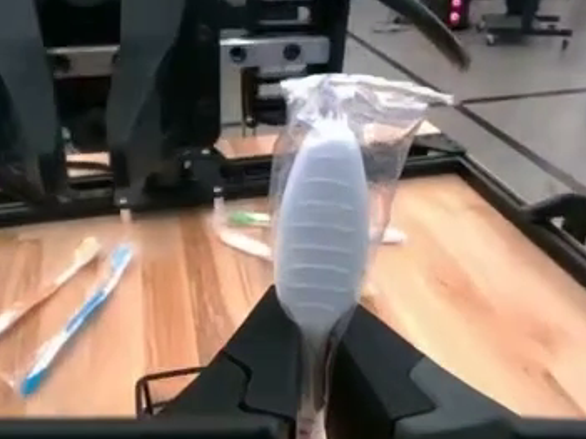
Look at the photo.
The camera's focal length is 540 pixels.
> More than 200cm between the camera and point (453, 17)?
Yes
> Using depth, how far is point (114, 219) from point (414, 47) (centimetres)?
Approximately 436.0cm
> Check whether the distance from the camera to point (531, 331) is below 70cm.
Yes
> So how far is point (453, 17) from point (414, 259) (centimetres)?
Approximately 476.1cm
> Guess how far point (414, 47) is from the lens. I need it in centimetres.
Approximately 454.2cm
